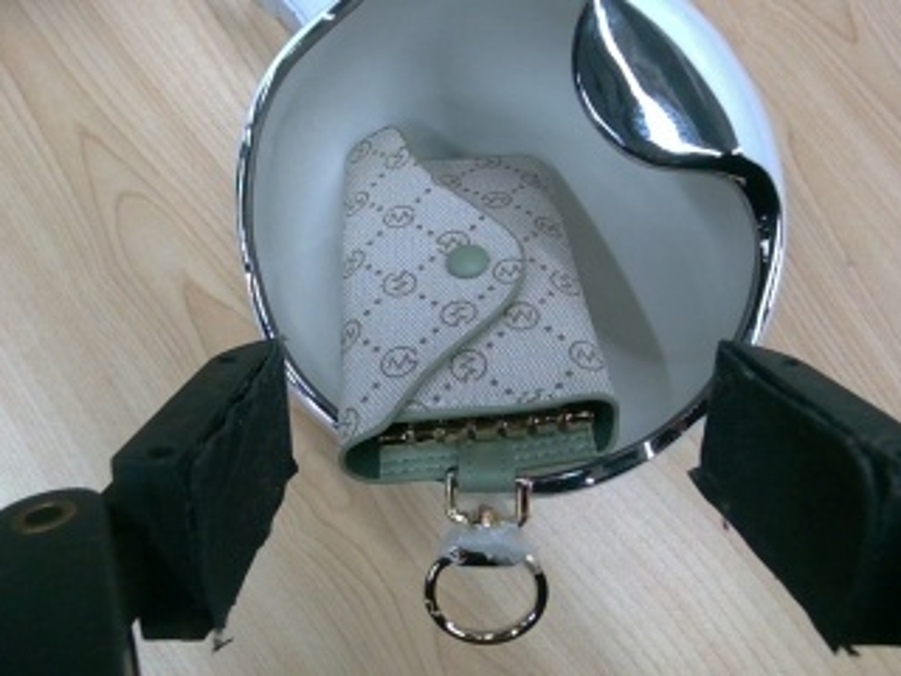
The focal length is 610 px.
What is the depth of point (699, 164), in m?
0.117
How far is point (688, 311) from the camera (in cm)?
14.9
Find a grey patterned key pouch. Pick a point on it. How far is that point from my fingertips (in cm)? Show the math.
Where the fingertips would meet: at (492, 373), depth ≈ 11.2 cm
Grey patterned key pouch: at (477, 409), depth ≈ 13.2 cm
Forward = object depth − fingertip depth = 13.2 − 11.2 = 2.0 cm
Right of the fingertips ≈ -0.2 cm
Down from the fingertips ≈ 0.9 cm
Distance = √(forward² + right² + down²) = √(2.0² + (-0.2)² + 0.9²) = 2.2 cm
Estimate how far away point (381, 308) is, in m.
0.146
